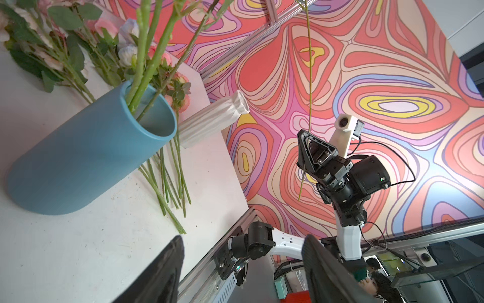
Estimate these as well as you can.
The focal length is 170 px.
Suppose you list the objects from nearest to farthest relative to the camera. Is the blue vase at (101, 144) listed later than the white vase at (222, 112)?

No

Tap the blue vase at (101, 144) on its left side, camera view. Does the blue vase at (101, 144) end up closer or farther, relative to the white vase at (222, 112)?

Closer

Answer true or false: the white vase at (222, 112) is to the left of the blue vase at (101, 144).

False

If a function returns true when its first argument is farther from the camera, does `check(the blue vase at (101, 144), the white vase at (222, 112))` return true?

No

